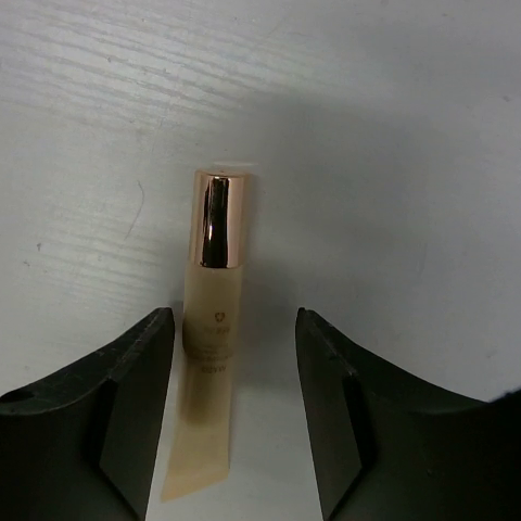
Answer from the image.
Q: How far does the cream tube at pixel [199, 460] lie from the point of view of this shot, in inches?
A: around 6.3 inches
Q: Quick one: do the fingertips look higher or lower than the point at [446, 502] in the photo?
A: higher
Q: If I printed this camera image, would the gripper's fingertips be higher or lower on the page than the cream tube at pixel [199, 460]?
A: higher
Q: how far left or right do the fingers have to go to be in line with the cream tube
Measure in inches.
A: 0.5 inches left
